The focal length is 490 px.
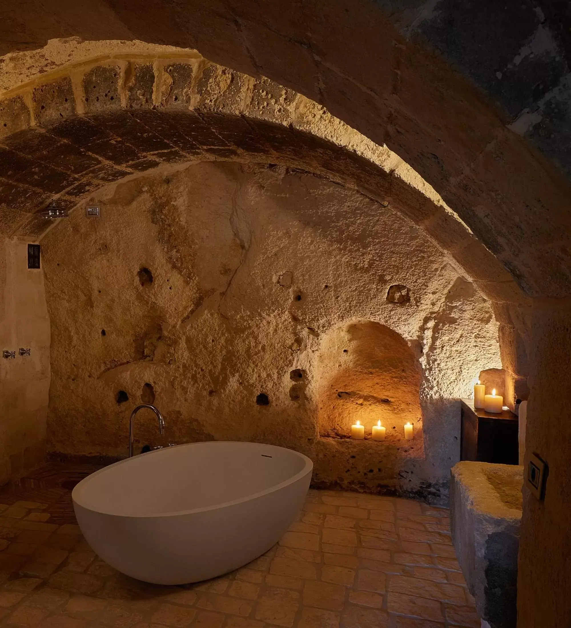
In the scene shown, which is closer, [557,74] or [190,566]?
[557,74]

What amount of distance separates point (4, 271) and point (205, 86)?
7.18 ft

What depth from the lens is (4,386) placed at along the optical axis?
3.57 metres

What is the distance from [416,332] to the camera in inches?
134

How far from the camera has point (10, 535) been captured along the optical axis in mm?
2912

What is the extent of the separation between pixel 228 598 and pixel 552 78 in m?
2.47

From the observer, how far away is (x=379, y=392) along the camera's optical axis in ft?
12.8

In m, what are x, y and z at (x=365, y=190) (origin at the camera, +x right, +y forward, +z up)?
(0.48, 2.96, 0.74)

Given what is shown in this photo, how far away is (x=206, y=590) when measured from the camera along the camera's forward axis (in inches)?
95.6

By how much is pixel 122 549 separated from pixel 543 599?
1.82 m

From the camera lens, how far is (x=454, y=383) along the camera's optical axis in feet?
11.0

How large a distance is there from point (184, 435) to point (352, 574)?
1.72 meters

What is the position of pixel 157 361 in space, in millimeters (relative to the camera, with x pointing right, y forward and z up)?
(-992, 3830, -368)

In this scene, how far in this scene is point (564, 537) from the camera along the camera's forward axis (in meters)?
0.95

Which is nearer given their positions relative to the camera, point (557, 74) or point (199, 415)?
point (557, 74)

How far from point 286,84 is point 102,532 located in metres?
2.04

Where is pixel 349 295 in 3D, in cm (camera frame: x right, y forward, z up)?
(45, 345, 13)

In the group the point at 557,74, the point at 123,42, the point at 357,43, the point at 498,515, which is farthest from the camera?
the point at 123,42

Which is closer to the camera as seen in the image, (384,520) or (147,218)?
(384,520)

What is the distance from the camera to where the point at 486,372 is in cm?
329

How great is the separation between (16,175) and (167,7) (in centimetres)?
230

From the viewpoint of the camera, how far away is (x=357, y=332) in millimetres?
3758

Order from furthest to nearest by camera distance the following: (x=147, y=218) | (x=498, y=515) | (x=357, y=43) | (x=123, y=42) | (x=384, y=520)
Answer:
(x=147, y=218)
(x=384, y=520)
(x=123, y=42)
(x=498, y=515)
(x=357, y=43)
